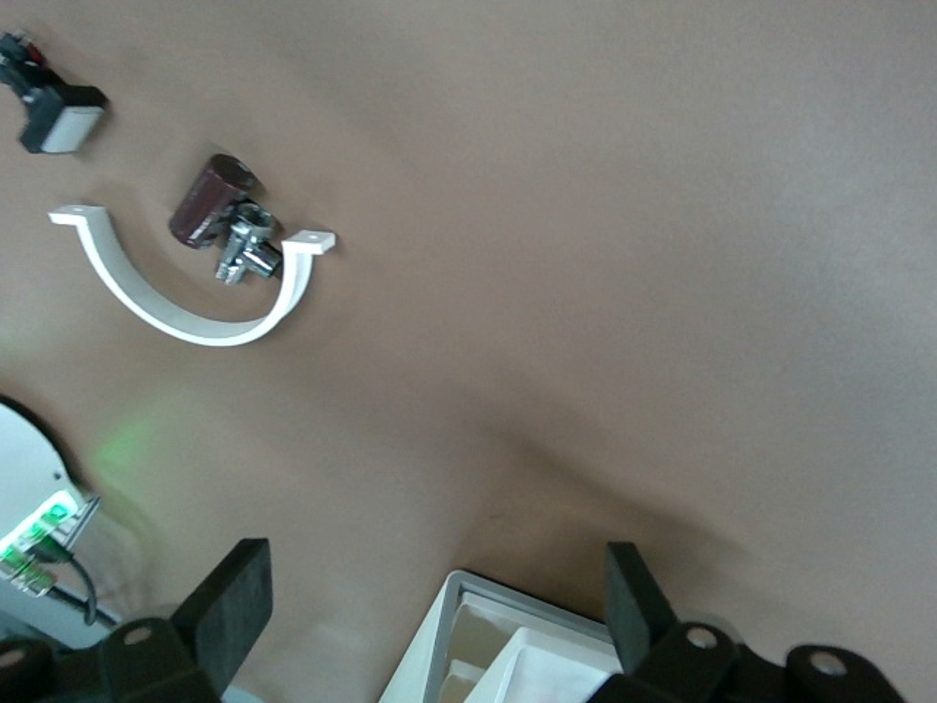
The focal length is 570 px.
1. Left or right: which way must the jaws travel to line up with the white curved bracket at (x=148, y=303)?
That's left.
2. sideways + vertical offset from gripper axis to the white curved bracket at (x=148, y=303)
It's 0.232 metres to the left and 0.080 metres up.
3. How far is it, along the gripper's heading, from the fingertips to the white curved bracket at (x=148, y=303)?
Close to 0.263 metres.
